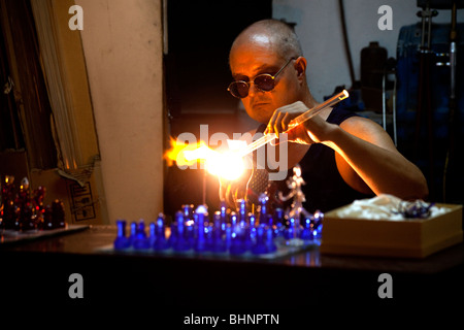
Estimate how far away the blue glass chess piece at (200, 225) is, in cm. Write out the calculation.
Edge pixels: (201, 204), (198, 251)
Actual size ≈ 17.5 cm
Apparent size = √((201 - 198)² + (251 - 204)²) = 47 px
Focal length ≈ 540 px
Distance from the camera = focal length · actual size / apparent size = 540 · 17.5 / 47 = 201.1 cm
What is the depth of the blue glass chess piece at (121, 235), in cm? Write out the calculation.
Edge pixels: (121, 219), (121, 250)
Actual size ≈ 11.5 cm
Apparent size = 250 - 219 = 31 px
Distance from the camera = focal length · actual size / apparent size = 540 · 11.5 / 31 = 200.3 cm
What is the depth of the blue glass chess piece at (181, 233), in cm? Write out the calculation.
Edge pixels: (180, 211), (180, 251)
Actual size ≈ 15.1 cm
Apparent size = 251 - 211 = 40 px
Distance from the camera = focal length · actual size / apparent size = 540 · 15.1 / 40 = 203.8 cm
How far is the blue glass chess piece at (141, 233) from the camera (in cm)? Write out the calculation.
Edge pixels: (141, 220), (141, 250)
Actual size ≈ 11.3 cm
Apparent size = 250 - 220 = 30 px
Distance from the camera = focal length · actual size / apparent size = 540 · 11.3 / 30 = 203.4 cm
